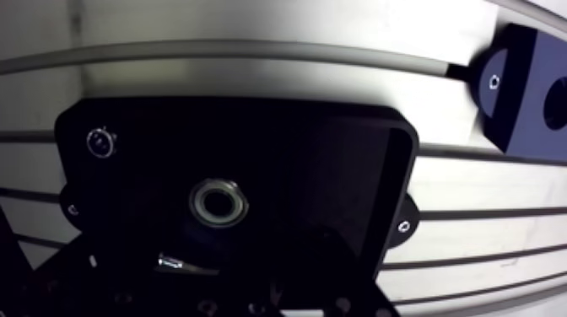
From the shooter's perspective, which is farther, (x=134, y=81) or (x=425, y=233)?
(x=425, y=233)

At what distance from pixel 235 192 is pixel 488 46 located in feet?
0.550

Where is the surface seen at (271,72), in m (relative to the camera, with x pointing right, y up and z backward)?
(-0.004, 0.047, -0.158)

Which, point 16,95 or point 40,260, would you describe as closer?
point 16,95

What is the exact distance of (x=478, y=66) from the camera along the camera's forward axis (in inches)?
5.84

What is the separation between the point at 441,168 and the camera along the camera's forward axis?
0.615ft

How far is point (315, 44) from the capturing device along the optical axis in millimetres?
150

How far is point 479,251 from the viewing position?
22.9cm

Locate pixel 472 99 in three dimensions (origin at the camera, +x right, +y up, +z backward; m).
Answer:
(0.113, 0.040, -0.164)

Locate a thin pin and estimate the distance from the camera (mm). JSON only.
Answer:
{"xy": [173, 262], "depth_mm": 202}

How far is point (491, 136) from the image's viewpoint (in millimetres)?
166

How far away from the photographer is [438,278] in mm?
242

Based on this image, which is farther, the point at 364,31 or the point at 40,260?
the point at 40,260

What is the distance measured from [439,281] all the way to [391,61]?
193 mm

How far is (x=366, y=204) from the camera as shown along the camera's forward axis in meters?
0.190

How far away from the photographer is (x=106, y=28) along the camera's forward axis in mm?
140

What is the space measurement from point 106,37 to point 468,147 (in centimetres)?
22.7

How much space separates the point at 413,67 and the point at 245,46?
91 mm
